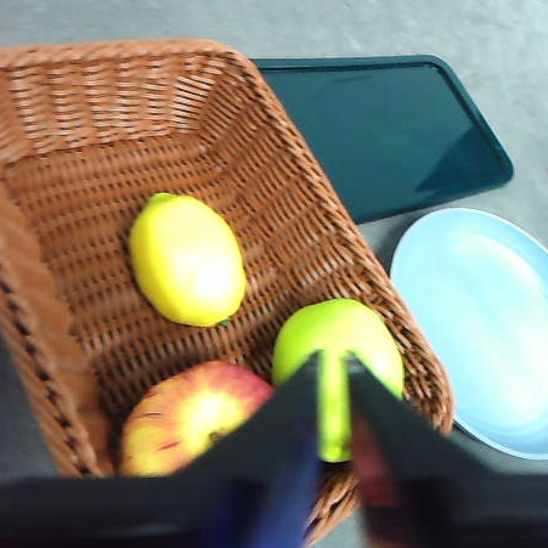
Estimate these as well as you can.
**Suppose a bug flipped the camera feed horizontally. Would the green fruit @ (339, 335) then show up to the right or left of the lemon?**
Left.

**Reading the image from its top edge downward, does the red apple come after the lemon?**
Yes.

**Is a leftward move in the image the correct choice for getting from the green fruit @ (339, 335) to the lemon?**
Yes.

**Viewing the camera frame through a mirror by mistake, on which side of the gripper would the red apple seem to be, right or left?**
Right.

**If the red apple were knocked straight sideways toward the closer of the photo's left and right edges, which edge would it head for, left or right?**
Left.

